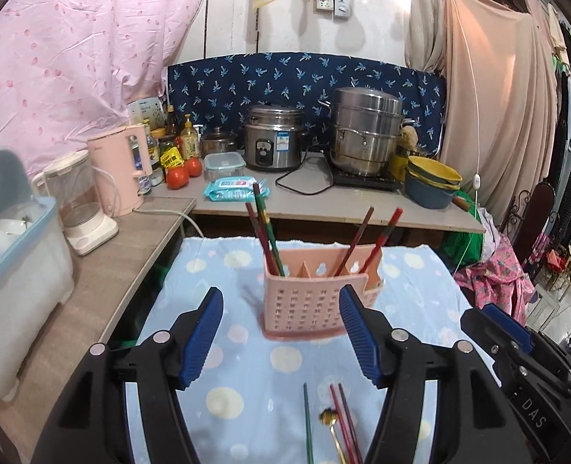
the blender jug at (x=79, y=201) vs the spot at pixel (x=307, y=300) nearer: The spot at pixel (x=307, y=300)
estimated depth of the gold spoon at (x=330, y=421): 0.25 metres
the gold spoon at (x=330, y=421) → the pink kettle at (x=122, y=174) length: 0.72 metres
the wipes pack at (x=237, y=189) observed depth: 0.71 metres
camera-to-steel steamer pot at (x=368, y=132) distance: 0.74 metres
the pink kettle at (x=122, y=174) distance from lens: 0.53 metres
